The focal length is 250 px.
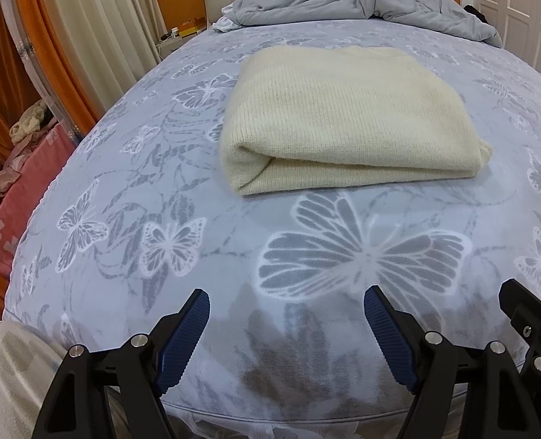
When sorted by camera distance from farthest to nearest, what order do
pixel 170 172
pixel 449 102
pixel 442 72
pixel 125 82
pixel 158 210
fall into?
pixel 125 82 → pixel 442 72 → pixel 170 172 → pixel 158 210 → pixel 449 102

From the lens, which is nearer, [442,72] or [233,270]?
[233,270]

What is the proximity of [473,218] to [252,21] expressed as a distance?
1.081m

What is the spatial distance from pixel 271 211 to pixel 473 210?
0.172m

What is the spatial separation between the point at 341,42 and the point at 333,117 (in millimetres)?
494

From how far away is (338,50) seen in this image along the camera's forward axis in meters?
0.233

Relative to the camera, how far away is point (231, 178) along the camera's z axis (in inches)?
7.24

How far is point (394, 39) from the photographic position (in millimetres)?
483

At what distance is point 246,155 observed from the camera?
0.167 m

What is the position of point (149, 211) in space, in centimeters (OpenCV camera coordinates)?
(-11.8, -0.8, 21.8)

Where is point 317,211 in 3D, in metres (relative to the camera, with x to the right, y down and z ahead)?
(0.035, -0.006, 0.182)

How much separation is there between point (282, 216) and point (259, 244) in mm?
29

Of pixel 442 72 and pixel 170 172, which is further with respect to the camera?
pixel 442 72

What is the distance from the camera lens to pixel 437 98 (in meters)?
0.155

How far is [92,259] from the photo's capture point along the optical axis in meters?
0.198

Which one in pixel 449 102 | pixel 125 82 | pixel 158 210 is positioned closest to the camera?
pixel 449 102

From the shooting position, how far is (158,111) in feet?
1.202

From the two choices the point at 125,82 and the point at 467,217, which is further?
the point at 125,82

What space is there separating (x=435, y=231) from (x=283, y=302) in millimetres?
122

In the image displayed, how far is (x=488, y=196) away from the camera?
157 millimetres

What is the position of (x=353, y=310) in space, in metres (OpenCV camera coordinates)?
(0.050, 0.055, 0.135)

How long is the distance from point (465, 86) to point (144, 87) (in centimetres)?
71.2

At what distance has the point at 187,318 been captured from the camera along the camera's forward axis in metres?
0.089
